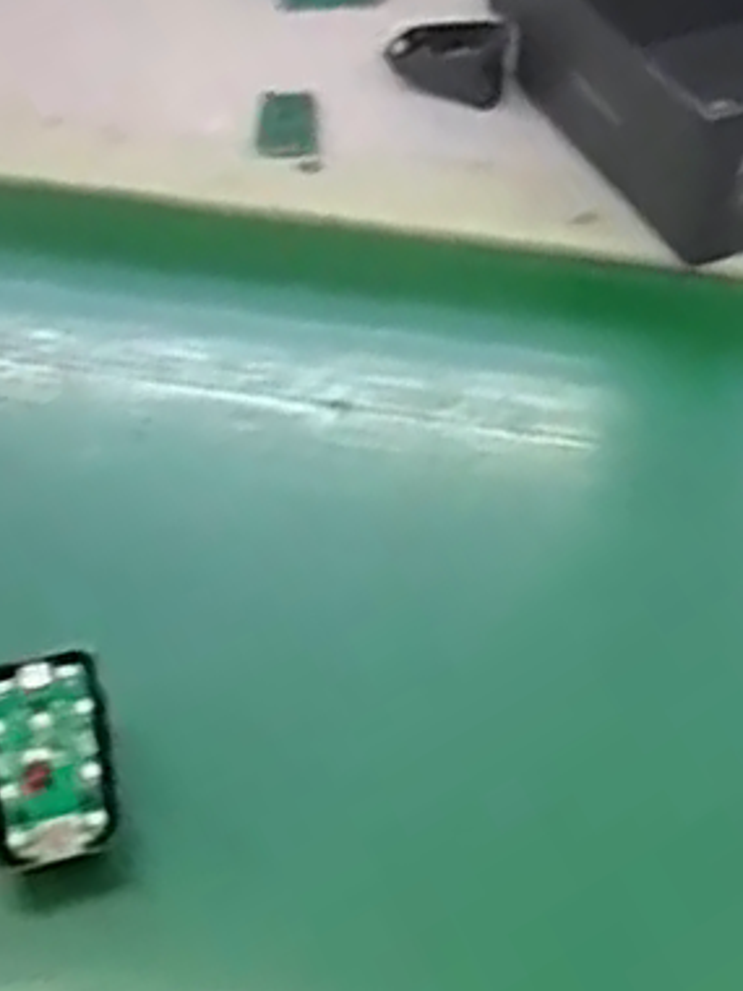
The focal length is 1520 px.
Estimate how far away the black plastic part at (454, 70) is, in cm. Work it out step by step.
Opposite edges: (383, 57), (509, 57)
Actual size ≈ 7.1 cm
Size in the image = 509 − 383 = 126 px
Distance from the camera = focal length × actual size ÷ size in the image = 1520 × 7.1 ÷ 126 = 85.7 cm
